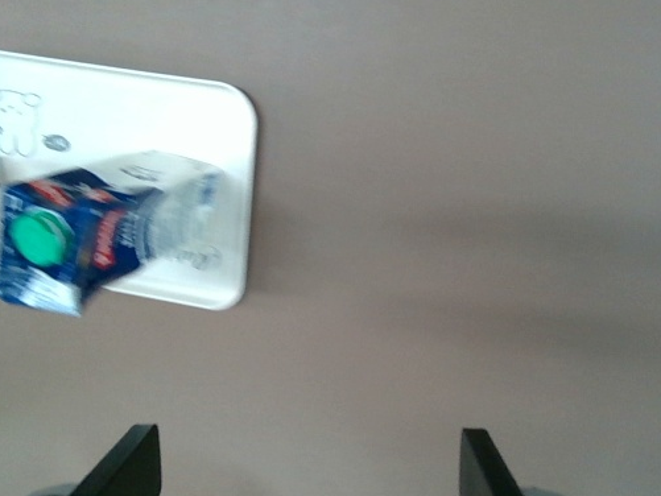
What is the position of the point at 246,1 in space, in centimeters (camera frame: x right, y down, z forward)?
(-7.2, -21.2, 44.3)

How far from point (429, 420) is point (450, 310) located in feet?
0.416

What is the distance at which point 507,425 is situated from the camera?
51.5 cm

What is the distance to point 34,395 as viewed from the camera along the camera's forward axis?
615mm

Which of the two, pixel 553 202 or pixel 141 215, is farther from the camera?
pixel 553 202

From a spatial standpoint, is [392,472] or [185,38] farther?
[392,472]

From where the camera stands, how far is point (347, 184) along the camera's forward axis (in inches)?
18.60

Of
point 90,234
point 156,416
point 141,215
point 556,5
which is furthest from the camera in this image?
point 156,416

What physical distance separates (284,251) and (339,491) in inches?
11.42

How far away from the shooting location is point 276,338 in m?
0.534

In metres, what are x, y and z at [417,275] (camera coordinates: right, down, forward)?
(0.083, 0.026, 0.485)

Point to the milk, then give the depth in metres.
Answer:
(82, 239), 0.319 metres

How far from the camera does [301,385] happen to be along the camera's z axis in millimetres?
545

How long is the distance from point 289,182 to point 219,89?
0.104m

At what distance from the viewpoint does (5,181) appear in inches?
21.09

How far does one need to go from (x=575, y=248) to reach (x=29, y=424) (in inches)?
25.72

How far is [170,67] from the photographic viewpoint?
47.1 cm

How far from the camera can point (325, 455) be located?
566 mm
